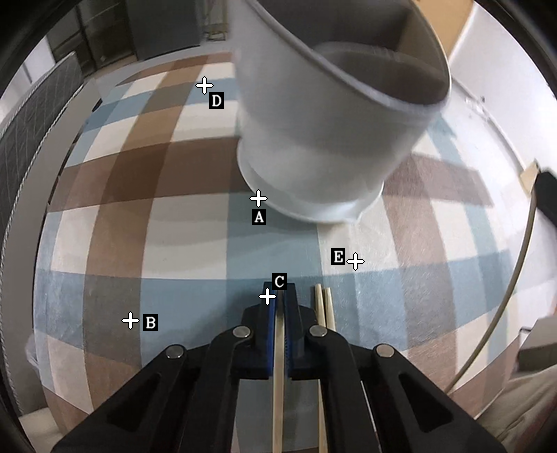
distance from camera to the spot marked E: 15 centimeters
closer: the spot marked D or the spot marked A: the spot marked A
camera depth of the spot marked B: 12 centimeters
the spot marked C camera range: 11 centimeters
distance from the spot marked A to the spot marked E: 9 centimeters
